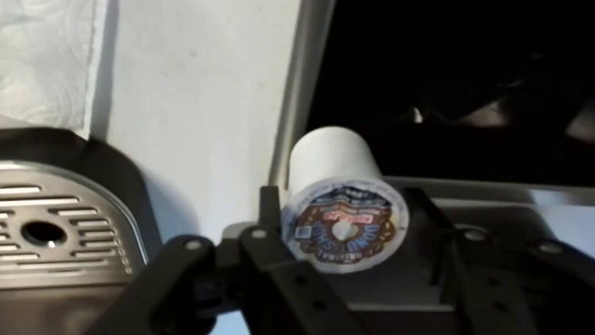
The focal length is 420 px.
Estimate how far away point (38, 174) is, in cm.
24.1
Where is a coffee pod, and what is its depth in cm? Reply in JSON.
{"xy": [344, 211], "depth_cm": 15.6}
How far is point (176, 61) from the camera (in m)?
0.238
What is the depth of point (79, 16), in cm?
21.5
